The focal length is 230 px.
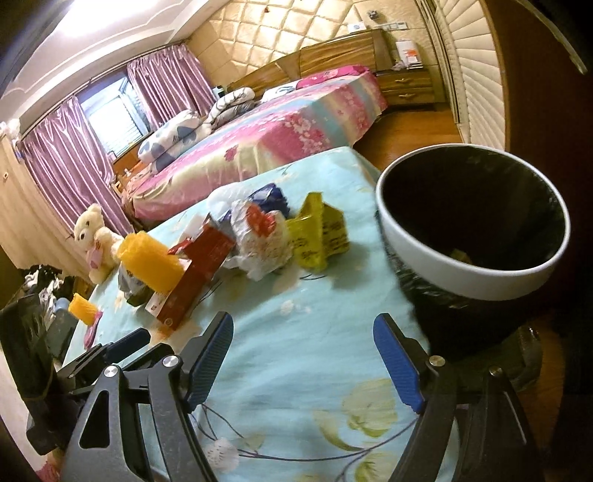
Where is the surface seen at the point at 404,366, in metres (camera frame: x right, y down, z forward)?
(0.039, 0.042, 0.074)

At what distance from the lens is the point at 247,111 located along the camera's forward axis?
1651 millimetres

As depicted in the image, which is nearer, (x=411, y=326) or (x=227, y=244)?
(x=411, y=326)

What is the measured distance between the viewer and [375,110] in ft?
4.300

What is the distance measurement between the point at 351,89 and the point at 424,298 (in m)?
1.409

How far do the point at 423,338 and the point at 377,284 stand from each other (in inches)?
2.01

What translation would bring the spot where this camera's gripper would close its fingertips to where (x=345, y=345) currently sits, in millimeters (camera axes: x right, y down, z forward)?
(27, 19, 6)

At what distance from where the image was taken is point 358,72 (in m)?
1.297

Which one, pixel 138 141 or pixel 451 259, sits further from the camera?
pixel 138 141

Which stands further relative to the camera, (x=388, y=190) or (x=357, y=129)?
(x=357, y=129)

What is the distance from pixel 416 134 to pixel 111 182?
2667 mm

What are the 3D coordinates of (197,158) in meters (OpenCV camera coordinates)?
(-0.440, -0.411, 0.836)

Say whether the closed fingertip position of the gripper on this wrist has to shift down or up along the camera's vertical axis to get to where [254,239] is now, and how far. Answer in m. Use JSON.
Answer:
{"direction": "up", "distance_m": 0.050}

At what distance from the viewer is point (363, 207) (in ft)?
0.704

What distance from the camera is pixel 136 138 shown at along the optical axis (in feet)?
7.042

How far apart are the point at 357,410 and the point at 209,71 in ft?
11.403

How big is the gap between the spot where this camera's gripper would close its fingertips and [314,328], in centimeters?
2.7

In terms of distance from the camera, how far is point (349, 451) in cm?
8.8

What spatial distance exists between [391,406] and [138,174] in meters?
2.343

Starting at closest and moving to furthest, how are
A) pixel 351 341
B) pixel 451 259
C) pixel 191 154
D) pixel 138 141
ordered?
pixel 451 259 → pixel 351 341 → pixel 191 154 → pixel 138 141

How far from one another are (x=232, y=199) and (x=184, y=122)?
4.882 feet

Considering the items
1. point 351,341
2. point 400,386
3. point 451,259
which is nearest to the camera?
point 400,386

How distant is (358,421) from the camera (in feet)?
0.325

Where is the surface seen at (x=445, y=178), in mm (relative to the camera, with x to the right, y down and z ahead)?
(154, -83, 200)

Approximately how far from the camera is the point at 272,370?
0.463 ft

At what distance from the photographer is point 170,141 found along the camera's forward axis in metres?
1.263

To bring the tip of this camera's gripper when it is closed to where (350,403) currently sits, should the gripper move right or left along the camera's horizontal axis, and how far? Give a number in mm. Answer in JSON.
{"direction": "right", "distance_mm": 26}
